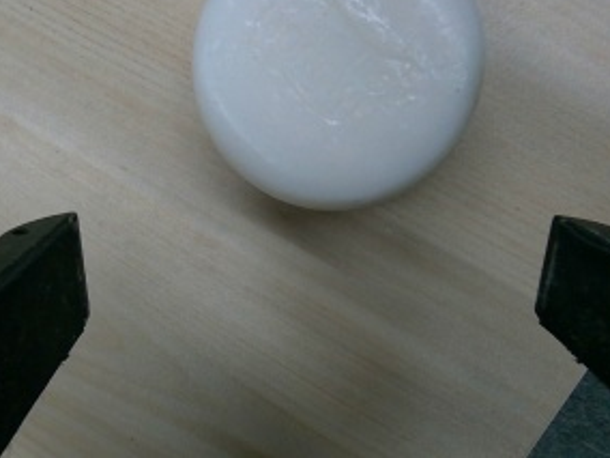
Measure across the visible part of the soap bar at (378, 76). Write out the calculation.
True size ~ 6.2 cm
Endpoints: (194, 76), (480, 76)
Size in pixels = 480 - 194 = 286 px
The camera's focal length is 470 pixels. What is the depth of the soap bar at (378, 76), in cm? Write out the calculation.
Distance = focal length * true size / size in pixels = 470 * 6.2 / 286 = 10.2 cm
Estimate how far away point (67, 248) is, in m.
0.084
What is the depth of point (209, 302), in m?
0.147
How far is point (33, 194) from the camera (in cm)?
15.2
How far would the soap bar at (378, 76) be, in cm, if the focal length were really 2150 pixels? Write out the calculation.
Distance = focal length * true size / size in pixels = 2150 * 6.2 / 286 = 46.6 cm
